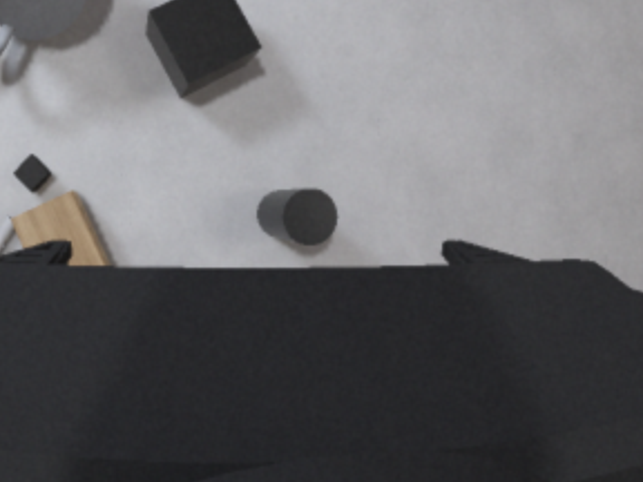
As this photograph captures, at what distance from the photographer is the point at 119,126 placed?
0.421 m

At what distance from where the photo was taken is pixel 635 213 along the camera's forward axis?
0.602 m

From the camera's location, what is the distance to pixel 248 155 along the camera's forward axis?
17.95 inches

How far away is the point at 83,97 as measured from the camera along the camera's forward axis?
41.0cm

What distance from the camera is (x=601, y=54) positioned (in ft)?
1.887

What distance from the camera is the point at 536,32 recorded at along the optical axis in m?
0.543

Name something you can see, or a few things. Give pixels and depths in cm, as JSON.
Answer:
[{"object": "block", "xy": [61, 226], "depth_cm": 37.5}, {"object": "cylinder", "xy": [298, 215], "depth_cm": 39.0}, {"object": "cube", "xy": [202, 36], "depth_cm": 37.9}]

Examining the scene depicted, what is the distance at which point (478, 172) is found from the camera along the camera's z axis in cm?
52.7
